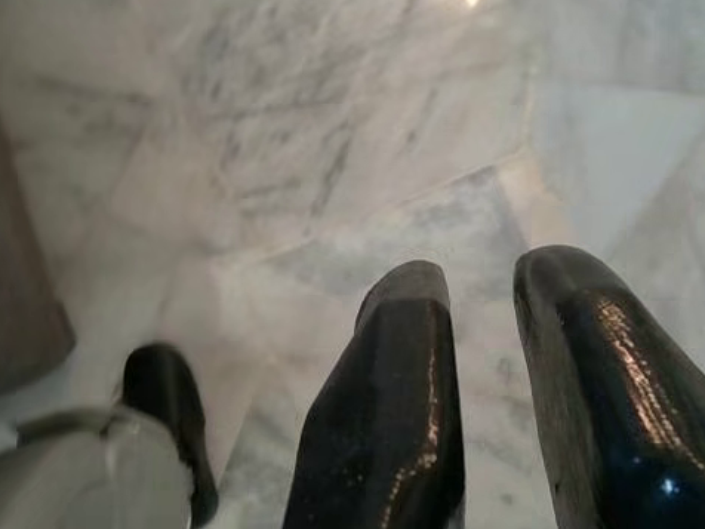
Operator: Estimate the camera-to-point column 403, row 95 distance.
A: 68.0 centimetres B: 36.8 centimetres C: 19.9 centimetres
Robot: A
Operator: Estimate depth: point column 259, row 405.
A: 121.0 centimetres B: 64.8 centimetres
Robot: B
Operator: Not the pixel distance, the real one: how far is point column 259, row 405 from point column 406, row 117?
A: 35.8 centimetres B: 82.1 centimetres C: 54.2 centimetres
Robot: A
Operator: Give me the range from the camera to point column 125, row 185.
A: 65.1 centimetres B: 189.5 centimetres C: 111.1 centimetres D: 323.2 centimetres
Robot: A
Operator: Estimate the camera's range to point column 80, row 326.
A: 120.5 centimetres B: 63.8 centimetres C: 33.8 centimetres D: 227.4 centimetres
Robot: B
